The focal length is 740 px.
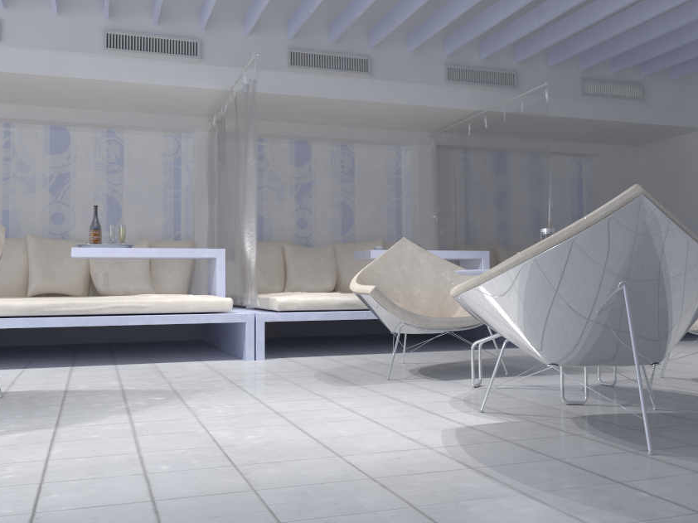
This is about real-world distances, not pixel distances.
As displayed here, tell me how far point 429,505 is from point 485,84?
5.37m

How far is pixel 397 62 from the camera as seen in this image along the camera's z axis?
6.19 meters

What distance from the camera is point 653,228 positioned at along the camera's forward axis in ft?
6.95

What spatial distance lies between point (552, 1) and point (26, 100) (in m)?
4.24

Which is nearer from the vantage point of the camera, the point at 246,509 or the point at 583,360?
the point at 246,509

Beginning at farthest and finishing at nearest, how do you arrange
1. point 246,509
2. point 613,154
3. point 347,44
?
point 613,154, point 347,44, point 246,509

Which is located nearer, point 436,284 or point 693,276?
point 693,276

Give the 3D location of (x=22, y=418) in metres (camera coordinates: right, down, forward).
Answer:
(-1.18, 0.57, 2.69)

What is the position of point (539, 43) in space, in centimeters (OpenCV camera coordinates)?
(162, -185, 620)

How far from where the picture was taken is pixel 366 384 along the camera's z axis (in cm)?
353

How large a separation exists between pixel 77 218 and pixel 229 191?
1.73m

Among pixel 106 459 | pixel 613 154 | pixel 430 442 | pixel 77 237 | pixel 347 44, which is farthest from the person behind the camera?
pixel 613 154

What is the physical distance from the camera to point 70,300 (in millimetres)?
4370

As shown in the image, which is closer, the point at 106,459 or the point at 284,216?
the point at 106,459

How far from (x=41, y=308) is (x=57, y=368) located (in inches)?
14.4

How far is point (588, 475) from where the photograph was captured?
1826 millimetres

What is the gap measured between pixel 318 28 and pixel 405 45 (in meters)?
0.78

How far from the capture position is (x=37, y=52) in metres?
5.26

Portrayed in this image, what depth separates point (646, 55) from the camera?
6.46 metres

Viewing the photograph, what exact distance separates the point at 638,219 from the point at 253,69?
4.24 metres

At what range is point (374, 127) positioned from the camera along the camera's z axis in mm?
7100

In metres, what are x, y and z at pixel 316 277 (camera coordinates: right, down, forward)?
(-0.30, 0.14, 6.67)

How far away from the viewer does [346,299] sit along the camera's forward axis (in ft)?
16.0
